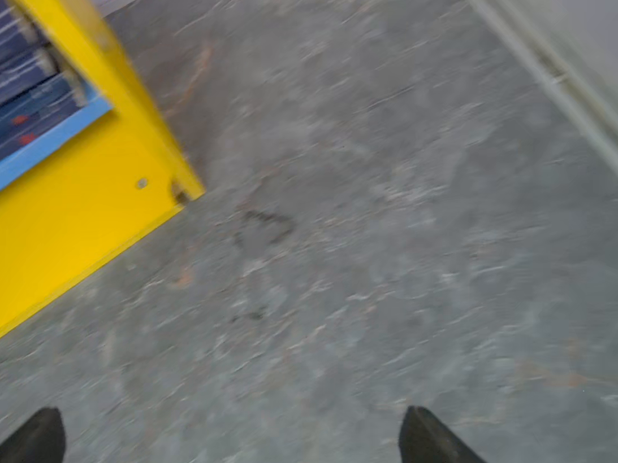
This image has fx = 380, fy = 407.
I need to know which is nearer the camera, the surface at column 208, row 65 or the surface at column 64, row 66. surface at column 64, row 66
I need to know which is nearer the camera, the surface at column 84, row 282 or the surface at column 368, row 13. surface at column 84, row 282
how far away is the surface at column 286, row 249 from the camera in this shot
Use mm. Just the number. 298
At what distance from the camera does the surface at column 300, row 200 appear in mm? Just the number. 308
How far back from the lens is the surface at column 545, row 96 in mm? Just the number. 322
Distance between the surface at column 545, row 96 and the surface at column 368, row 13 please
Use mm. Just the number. 153
